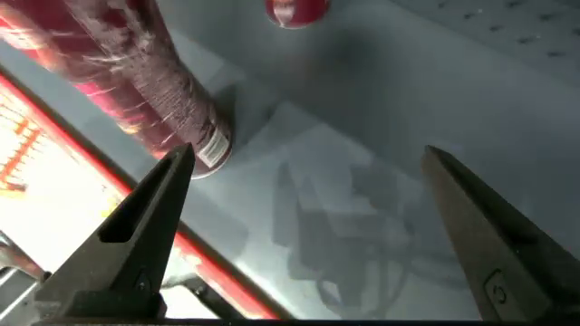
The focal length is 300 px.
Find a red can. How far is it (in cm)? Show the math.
Pixel: (293, 14)
Edge pixels: (268, 14), (323, 14)
Size in pixels = 323 - 268 = 55 px
Actual size: about 5.9 cm
Distance from the camera = focal length * actual size / size in pixels = 300 * 5.9 / 55 = 32.2 cm
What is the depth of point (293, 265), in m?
0.23
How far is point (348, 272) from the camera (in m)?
0.23
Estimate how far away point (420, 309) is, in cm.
21.5
